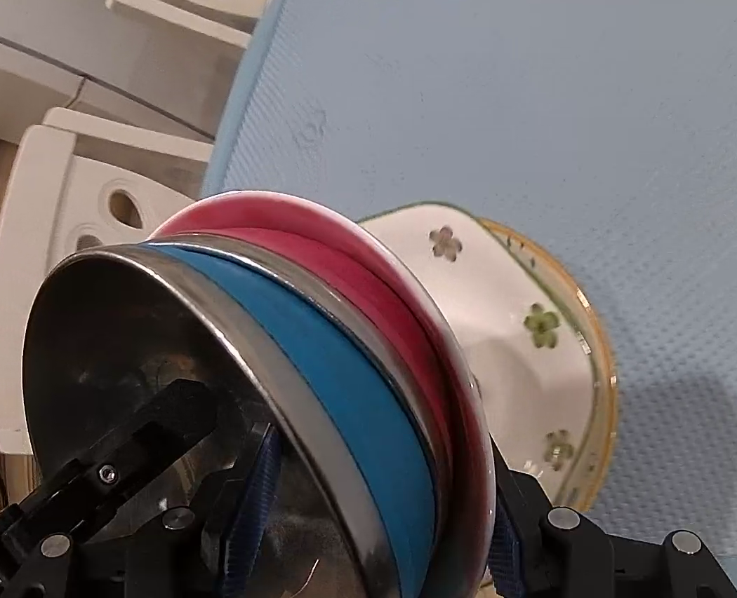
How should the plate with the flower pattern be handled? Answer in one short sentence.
Lift it gently by the edge and set it down softly so it doesn't chip.
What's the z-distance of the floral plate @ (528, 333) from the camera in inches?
7 inches
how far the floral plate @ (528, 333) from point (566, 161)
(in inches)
4 inches
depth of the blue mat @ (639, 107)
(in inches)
8 inches
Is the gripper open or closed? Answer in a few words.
Partly closed, around the bowls' side
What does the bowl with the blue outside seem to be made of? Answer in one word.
Metal
